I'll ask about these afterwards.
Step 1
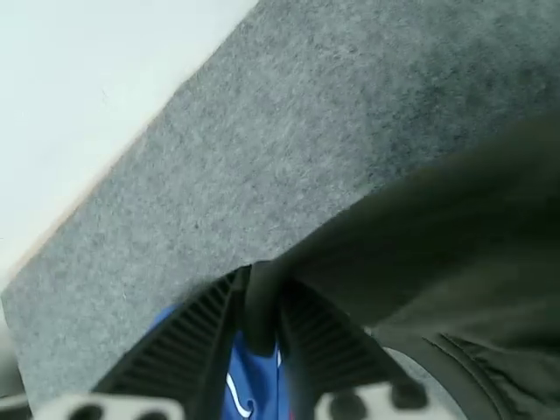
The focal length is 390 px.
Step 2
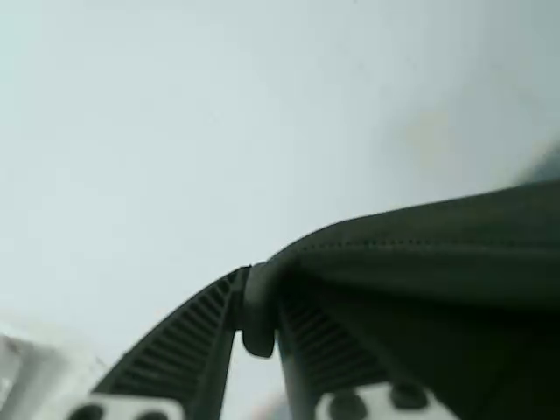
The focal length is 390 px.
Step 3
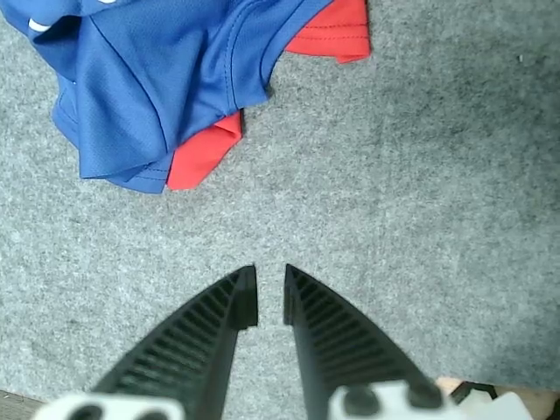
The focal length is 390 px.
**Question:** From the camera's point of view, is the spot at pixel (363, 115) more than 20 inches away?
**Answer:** nope

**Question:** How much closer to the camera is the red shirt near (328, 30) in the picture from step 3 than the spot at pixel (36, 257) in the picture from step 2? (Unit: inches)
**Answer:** 3.8

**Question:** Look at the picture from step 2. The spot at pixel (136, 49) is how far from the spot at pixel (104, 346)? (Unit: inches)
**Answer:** 10.7

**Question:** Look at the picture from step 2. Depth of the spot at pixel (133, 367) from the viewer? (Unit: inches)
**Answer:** 3.4

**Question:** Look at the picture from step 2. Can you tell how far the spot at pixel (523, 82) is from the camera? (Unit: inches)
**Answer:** 11.4

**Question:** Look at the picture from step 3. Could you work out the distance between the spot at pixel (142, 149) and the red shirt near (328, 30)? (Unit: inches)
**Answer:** 4.9

